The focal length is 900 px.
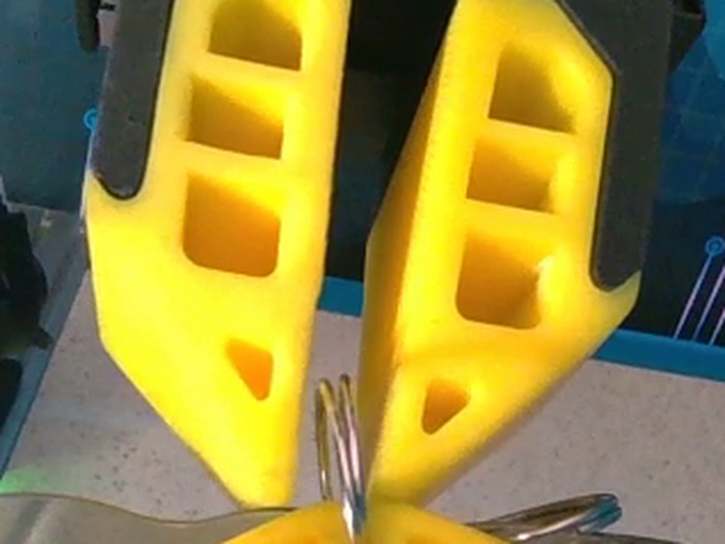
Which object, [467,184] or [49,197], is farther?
[49,197]

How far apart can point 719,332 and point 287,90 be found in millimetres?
824

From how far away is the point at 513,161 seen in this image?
4.04 inches

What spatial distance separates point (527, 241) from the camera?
0.325 feet

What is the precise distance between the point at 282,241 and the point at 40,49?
63.9 centimetres

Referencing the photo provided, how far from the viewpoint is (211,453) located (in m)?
0.094

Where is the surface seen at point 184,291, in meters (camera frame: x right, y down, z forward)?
(-0.019, 0.002, 0.093)

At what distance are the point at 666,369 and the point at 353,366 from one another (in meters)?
0.339

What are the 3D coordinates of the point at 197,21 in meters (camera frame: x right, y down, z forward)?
(-0.018, -0.028, 0.098)

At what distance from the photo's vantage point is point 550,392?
103mm

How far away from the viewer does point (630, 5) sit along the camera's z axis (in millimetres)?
108

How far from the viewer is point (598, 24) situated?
106 millimetres

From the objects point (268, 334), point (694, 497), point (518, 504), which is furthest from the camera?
point (694, 497)

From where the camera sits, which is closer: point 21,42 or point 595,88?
point 595,88

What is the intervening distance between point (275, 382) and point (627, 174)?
0.047 meters

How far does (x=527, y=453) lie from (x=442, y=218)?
20.93 inches

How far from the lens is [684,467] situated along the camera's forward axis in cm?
64.0

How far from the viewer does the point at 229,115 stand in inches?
3.93

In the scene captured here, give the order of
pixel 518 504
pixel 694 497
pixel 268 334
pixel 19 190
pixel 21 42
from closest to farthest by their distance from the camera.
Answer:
pixel 268 334 < pixel 518 504 < pixel 694 497 < pixel 21 42 < pixel 19 190

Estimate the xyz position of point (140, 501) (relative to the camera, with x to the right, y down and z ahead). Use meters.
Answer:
(-0.117, 0.121, 0.478)

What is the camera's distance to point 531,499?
0.565 m

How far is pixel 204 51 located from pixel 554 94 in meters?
0.042

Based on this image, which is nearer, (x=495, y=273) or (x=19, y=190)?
(x=495, y=273)
